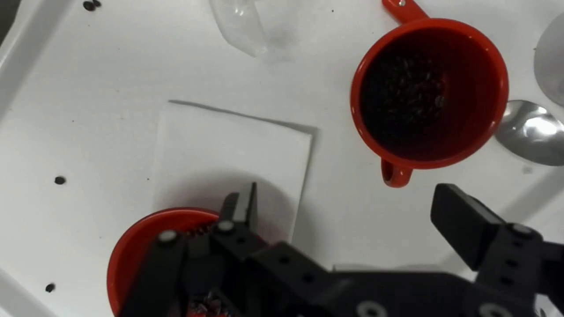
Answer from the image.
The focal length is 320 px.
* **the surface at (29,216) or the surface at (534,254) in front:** the surface at (534,254)
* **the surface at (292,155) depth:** 0.29 meters
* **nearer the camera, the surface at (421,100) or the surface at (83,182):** the surface at (421,100)
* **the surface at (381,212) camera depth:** 0.30 meters
